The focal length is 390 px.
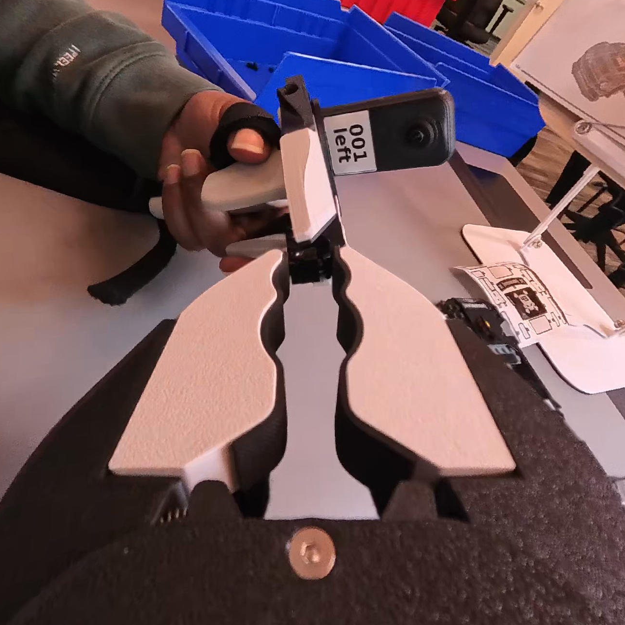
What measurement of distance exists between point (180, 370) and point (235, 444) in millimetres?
22

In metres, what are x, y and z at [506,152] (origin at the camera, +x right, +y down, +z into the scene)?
(0.372, -0.310, 0.722)

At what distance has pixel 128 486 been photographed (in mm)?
63

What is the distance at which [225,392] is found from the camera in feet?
0.255

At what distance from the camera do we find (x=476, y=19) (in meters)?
2.899

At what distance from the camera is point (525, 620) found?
0.154ft

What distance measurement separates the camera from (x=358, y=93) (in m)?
0.414

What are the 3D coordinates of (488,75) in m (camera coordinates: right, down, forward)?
(0.371, -0.502, 0.778)

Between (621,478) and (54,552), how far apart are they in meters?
0.393

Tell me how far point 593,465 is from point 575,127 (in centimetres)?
39.2

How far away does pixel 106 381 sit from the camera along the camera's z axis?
8.0 cm

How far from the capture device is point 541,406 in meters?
0.075

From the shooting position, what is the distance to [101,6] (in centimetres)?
44.3

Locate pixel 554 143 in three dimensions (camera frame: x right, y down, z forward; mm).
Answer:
(2586, -1823, 4015)

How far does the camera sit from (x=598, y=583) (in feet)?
0.175
